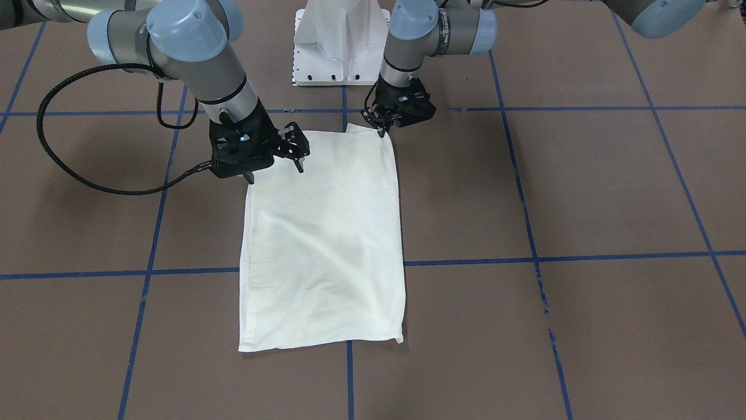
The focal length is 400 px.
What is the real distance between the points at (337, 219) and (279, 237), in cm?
12.8
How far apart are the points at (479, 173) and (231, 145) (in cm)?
59.0
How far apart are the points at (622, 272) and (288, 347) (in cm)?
70.6
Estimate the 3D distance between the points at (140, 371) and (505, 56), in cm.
112.3
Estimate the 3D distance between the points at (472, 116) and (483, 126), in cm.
3.9
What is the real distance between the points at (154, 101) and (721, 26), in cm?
160.8
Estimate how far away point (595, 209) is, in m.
0.919
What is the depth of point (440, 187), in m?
0.924
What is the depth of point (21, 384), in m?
0.719
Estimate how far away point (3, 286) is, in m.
0.783
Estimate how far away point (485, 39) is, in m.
0.712
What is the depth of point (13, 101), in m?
0.965
